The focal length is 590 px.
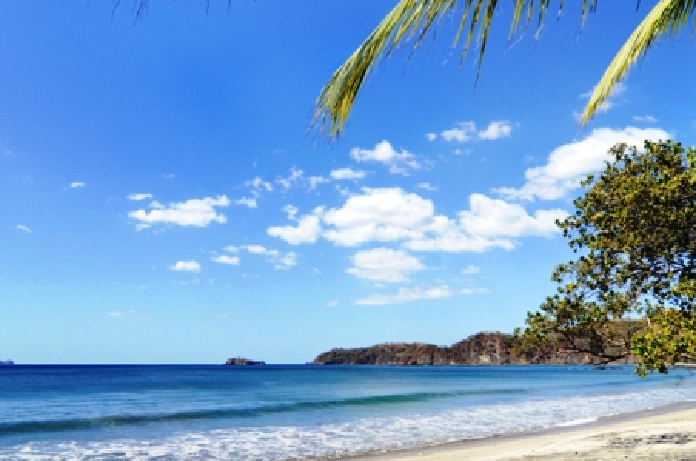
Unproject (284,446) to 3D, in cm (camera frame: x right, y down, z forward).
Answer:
(-185, 619, 1709)

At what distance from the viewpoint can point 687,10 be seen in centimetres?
246

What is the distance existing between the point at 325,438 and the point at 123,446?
238 inches

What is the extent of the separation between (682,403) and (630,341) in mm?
24180

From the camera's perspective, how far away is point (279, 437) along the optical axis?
63.4 ft

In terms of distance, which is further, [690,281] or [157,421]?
[157,421]

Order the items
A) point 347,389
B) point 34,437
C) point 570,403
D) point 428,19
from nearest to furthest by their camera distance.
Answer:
point 428,19 → point 34,437 → point 570,403 → point 347,389

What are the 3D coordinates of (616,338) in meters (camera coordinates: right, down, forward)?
(4.16, 1.67, 9.34)

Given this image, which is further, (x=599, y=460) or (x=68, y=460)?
(x=68, y=460)

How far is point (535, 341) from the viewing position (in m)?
9.31

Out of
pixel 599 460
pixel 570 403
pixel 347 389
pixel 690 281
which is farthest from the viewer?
pixel 347 389

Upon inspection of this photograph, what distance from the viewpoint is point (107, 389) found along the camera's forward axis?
5169 centimetres

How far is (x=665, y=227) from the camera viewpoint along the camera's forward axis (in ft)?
26.5

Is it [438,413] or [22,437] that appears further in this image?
[438,413]

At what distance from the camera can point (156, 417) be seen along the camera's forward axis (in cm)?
2691

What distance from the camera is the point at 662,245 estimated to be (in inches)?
325

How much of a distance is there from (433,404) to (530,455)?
65.2 feet

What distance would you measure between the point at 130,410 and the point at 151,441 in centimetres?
1279

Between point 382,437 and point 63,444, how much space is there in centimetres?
980

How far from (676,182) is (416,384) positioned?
53.0 metres

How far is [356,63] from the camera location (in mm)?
1888

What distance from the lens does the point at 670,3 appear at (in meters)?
2.42

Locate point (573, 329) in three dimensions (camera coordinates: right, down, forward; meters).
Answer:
(3.48, 1.52, 9.29)
